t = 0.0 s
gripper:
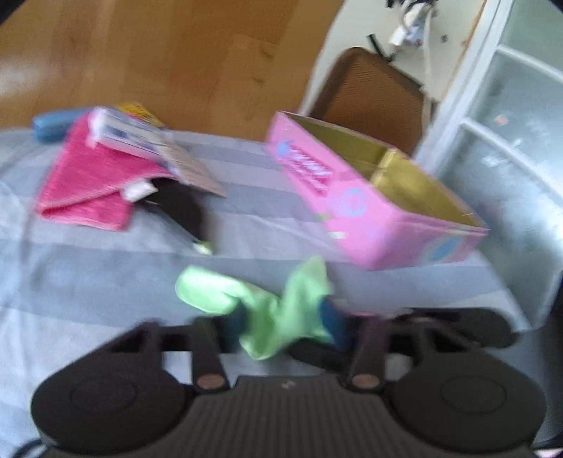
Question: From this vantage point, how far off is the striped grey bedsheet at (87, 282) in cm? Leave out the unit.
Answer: 13

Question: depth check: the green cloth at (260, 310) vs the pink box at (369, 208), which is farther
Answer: pink box

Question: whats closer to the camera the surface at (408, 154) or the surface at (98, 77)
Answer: surface at (98, 77)

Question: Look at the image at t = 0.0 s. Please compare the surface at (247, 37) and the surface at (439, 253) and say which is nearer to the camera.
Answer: surface at (439, 253)

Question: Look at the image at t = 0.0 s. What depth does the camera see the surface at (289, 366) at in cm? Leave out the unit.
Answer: 14

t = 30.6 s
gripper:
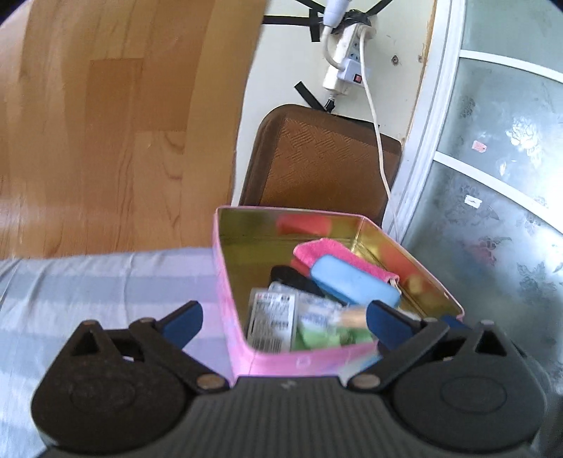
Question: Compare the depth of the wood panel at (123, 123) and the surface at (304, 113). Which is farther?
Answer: surface at (304, 113)

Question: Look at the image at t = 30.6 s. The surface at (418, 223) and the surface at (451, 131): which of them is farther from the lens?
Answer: surface at (418, 223)

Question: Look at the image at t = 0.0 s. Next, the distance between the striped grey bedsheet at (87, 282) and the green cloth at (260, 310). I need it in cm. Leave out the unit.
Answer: 11

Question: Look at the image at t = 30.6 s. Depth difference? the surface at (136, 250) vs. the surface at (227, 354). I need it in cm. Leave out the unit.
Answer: 16

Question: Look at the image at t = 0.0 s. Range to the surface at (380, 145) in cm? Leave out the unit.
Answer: 52

